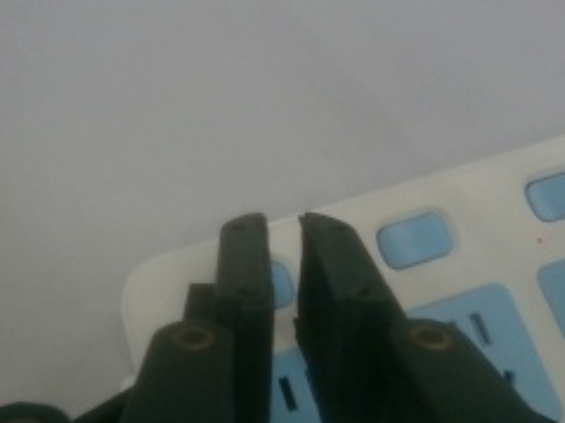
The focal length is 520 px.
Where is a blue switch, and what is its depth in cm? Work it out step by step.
Location: (414, 237)
Opposite edges: (382, 251), (447, 229)
Apparent span = √((447 − 382)² + (251 − 229)²) = 69 px
Physical span ≈ 1.8 cm
Distance from the camera = focal length × physical span / apparent span = 520 × 1.8 / 69 = 13.6 cm
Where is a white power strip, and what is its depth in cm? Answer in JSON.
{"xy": [495, 268], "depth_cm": 12.8}
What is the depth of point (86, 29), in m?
0.18
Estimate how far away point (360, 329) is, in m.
0.07
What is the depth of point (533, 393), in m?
0.12
